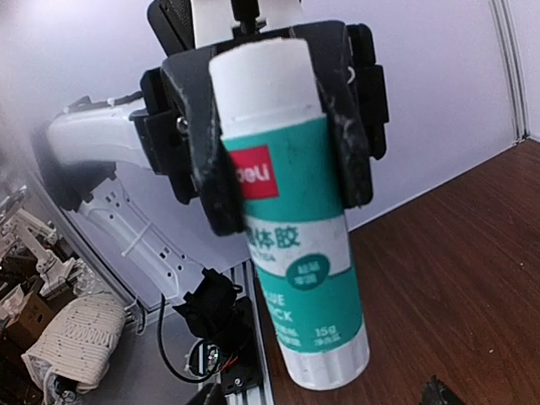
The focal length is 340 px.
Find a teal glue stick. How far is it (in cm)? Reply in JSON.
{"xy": [276, 141], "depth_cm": 6.0}
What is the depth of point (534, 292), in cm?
40.0
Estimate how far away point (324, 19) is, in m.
0.522
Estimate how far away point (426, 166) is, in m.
0.716
